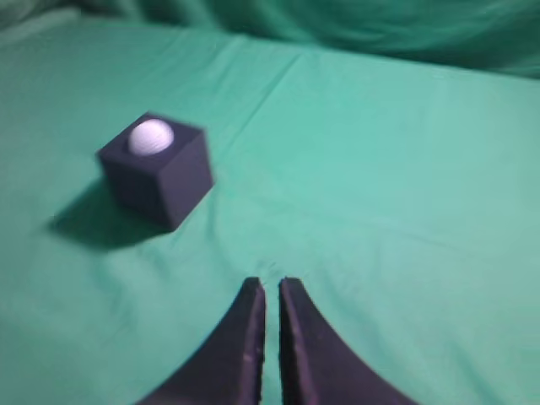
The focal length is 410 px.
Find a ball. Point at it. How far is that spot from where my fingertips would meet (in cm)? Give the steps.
Where the fingertips would meet: pixel (267, 274), depth ≈ 12.1 cm
Ball: pixel (151, 136), depth ≈ 40.8 cm
Forward = object depth - fingertip depth = 40.8 - 12.1 = 28.7 cm
Right of the fingertips ≈ -11.7 cm
Down from the fingertips ≈ -7.6 cm
Straight-line distance = √(forward² + right² + down²) = √(28.7² + (-11.7)² + (-7.6)²) = 31.9 cm
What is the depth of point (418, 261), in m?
0.394
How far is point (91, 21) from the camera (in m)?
0.880
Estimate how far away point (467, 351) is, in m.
0.332
